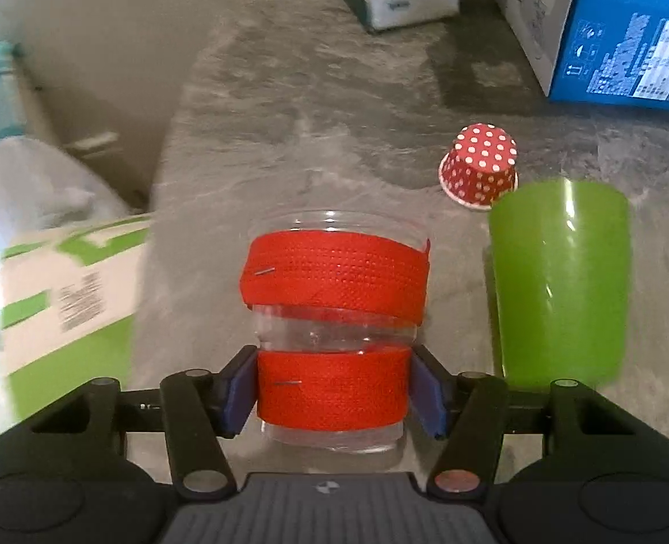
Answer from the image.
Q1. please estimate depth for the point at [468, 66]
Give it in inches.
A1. 11.6 in

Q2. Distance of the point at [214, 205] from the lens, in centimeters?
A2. 26.4 cm

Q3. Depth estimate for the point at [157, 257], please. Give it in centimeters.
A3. 25.3 cm

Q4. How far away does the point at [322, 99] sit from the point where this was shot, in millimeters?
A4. 294 mm

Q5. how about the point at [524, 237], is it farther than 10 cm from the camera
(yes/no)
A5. Yes

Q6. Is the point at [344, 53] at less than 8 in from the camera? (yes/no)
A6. No

